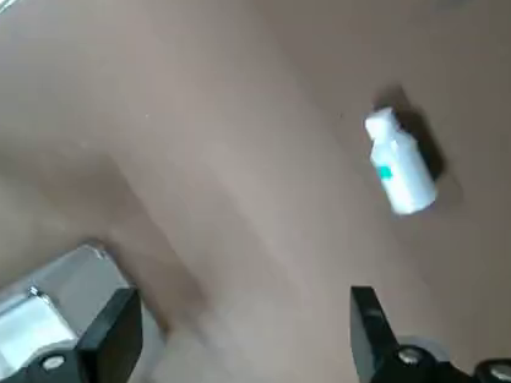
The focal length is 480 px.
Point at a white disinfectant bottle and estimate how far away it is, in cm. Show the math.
Position in the image: (402, 171)
Endpoints: (376, 112), (419, 209)
Span in the image = √((419 − 376)² + (209 − 112)²) = 106 px
Actual span ≈ 10.4 cm
Distance from the camera = focal length × actual span / span in the image = 480 × 10.4 / 106 = 47.1 cm
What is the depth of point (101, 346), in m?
0.112
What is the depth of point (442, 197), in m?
0.497
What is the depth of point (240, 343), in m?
0.578
